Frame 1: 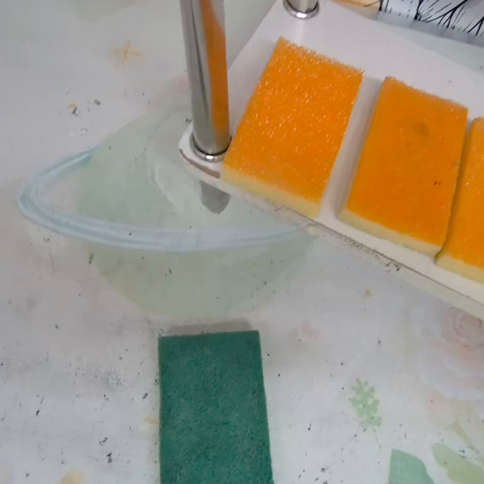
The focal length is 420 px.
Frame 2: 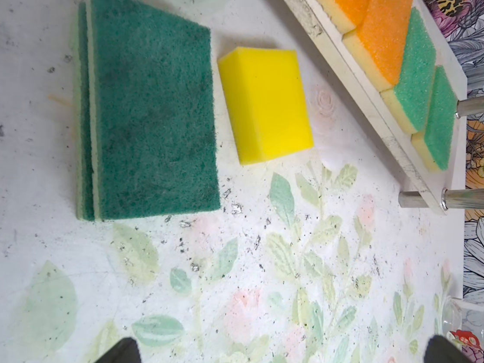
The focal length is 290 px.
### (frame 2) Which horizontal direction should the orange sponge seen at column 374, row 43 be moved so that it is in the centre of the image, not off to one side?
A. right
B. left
B. left

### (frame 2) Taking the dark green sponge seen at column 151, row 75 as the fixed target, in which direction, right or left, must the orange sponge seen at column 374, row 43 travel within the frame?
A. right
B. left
B. left

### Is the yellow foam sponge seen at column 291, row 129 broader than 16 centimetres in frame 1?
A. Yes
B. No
B. No

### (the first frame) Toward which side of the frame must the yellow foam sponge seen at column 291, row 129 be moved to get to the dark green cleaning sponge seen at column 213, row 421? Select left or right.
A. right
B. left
B. left

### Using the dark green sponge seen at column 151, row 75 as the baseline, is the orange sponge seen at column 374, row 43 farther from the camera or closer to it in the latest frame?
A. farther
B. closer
A. farther

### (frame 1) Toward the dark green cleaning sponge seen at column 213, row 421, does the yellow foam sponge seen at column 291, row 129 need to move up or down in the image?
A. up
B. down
B. down

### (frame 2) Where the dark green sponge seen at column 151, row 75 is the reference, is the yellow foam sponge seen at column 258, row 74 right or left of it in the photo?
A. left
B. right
B. right

